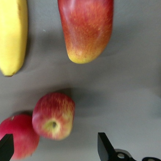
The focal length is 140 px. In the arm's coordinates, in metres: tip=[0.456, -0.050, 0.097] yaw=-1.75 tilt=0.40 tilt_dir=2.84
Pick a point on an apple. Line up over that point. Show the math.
Apple: at (53, 116)
Spot straight below the gripper: (60, 109)
Error right in the image ≈ -0.009 m
Error up in the image ≈ -0.007 m
Image right, in the arm's axes = (cos(yaw), sin(yaw)) = (cos(-1.75), sin(-1.75)) = (-0.178, -0.984)
Image up, in the arm's axes = (-sin(yaw), cos(yaw)) = (0.984, -0.178)
Move = error right × image right + error up × image up = -0.009 × (-0.178, -0.984) + (-0.007) × (0.984, -0.178) = (-0.005, 0.010) m
New position = tip + move = (0.456, -0.050) + (-0.005, 0.010) = (0.451, -0.040) m
Distance to move = √((-0.005)² + 0.010²) = 0.011 m
Lined up before the move (within 0.02 m)? 0.011 < 0.02, so yes
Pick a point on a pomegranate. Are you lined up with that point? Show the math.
Pomegranate: at (18, 136)
Spot straight below the gripper: (60, 109)
Error right in the image ≈ -0.070 m
Error up in the image ≈ -0.053 m
Image right, in the arm's axes = (cos(yaw), sin(yaw)) = (cos(-1.75), sin(-1.75)) = (-0.178, -0.984)
Image up, in the arm's axes = (-sin(yaw), cos(yaw)) = (0.984, -0.178)
Move = error right × image right + error up × image up = -0.070 × (-0.178, -0.984) + (-0.053) × (0.984, -0.178) = (-0.040, 0.078) m
New position = tip + move = (0.456, -0.050) + (-0.040, 0.078) = (0.416, 0.028) m
Distance to move = √((-0.040)² + 0.078²) = 0.088 m
Lined up (within 0.02 m)? 0.088 ≥ 0.02, so no
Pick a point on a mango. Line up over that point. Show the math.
Mango: at (86, 25)
Spot straight below the gripper: (60, 109)
Error right in the image ≈ 0.032 m
Error up in the image ≈ 0.114 m
Image right, in the arm's axes = (cos(yaw), sin(yaw)) = (cos(-1.75), sin(-1.75)) = (-0.178, -0.984)
Image up, in the arm's axes = (-sin(yaw), cos(yaw)) = (0.984, -0.178)
Move = error right × image right + error up × image up = 0.032 × (-0.178, -0.984) + 0.114 × (0.984, -0.178) = (0.106, -0.052) m
New position = tip + move = (0.456, -0.050) + (0.106, -0.052) = (0.562, -0.102) m
Distance to move = √(0.106² + (-0.052)²) = 0.118 m
Lined up before the move (within 0.02 m)? 0.118 ≥ 0.02, so no
